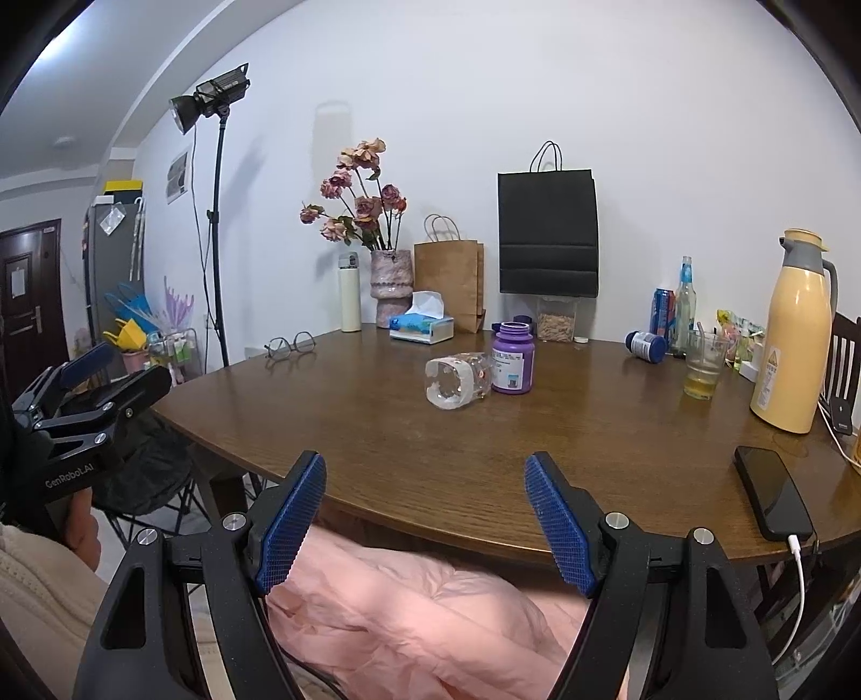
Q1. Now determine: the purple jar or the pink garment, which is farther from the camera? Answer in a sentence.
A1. It would be the purple jar.

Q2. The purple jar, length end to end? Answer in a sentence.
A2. It's 10.6cm long.

